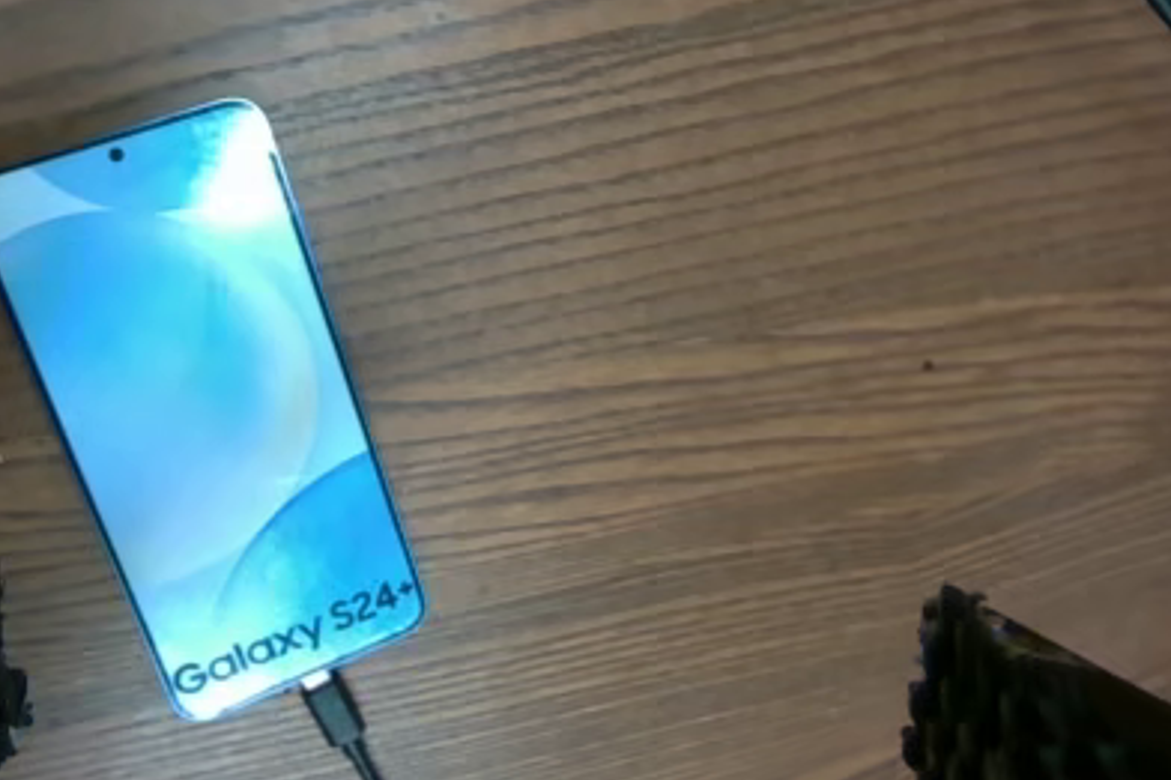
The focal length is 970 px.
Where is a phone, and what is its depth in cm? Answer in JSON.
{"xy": [144, 234], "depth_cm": 24.2}
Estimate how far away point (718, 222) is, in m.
0.30
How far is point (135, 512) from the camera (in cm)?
25.3
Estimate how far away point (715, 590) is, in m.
0.32
